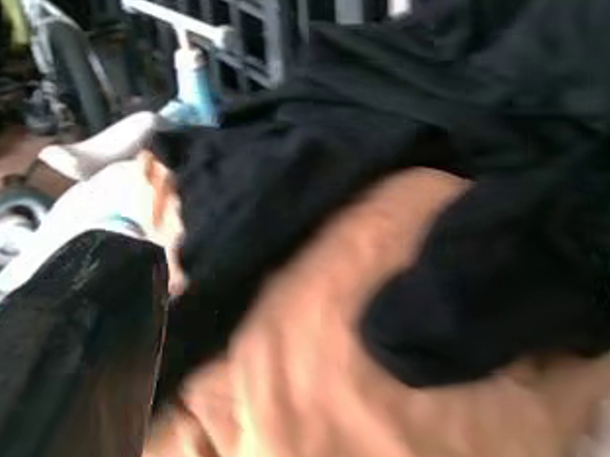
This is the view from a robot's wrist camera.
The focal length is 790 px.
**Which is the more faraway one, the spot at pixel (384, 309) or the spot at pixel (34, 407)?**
spot at pixel (384, 309)

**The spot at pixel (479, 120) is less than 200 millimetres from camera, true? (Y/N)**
N

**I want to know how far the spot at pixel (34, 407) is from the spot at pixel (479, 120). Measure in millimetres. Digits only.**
302

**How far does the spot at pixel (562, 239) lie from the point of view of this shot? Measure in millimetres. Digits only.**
328

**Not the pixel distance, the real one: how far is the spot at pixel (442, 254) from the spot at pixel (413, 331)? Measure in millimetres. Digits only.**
32

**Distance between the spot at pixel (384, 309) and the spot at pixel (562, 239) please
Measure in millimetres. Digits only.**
85

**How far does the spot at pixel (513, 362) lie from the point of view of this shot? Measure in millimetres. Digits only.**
326

